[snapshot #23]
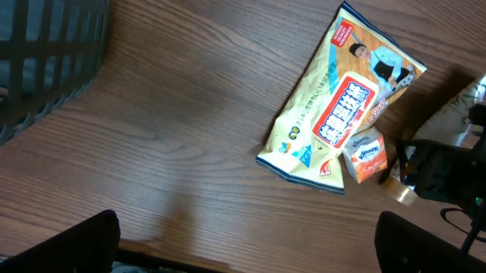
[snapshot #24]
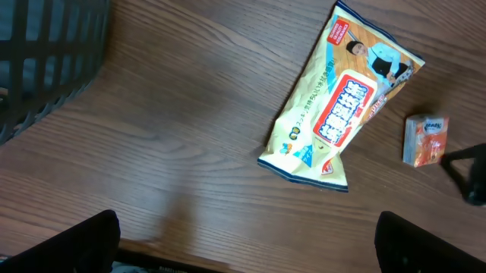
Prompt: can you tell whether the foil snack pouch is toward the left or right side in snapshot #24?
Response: right

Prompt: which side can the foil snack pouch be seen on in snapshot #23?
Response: right

